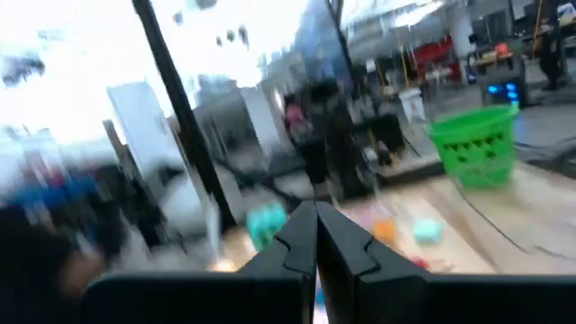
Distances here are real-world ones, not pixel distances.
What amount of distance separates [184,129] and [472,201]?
0.677 m

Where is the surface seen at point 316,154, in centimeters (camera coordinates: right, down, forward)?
(11.4, -3.5, 120.1)

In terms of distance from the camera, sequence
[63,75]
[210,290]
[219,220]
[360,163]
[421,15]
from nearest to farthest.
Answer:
[210,290] → [360,163] → [219,220] → [63,75] → [421,15]

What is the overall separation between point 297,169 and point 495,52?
14.100 ft

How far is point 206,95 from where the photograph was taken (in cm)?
394.0

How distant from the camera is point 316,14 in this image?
3.516 metres

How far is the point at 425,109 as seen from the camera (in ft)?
14.647

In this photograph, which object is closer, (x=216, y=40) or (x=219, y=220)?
(x=219, y=220)

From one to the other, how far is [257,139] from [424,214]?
352.2cm

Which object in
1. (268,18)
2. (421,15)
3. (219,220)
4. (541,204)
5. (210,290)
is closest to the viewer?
(210,290)

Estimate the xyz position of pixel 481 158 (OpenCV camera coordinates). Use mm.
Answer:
(368, -8, 554)

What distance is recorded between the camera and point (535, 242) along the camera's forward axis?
1.264 feet

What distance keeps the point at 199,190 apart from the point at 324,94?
0.434 metres

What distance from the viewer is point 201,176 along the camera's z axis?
787mm

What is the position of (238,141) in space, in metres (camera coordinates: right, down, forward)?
(-0.700, -0.293, 4.055)

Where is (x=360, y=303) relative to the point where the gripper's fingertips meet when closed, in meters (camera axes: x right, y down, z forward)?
(0.004, 0.010, -0.051)

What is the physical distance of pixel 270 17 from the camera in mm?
3600

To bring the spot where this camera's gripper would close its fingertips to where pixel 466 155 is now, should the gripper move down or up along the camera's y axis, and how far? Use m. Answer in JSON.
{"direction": "up", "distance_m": 0.033}

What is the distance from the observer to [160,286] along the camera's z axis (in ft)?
0.115

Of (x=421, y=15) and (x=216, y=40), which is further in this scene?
(x=421, y=15)

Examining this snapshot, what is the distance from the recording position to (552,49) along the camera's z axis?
373.1cm

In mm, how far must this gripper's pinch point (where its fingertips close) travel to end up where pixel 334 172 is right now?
661

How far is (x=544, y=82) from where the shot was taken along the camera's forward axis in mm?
3860

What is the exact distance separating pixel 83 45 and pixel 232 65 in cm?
244.4

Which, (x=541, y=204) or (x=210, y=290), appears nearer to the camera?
(x=210, y=290)

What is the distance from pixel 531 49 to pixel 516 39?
0.761ft

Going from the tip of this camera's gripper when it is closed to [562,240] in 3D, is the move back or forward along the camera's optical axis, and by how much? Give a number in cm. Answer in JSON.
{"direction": "forward", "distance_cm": 26.3}
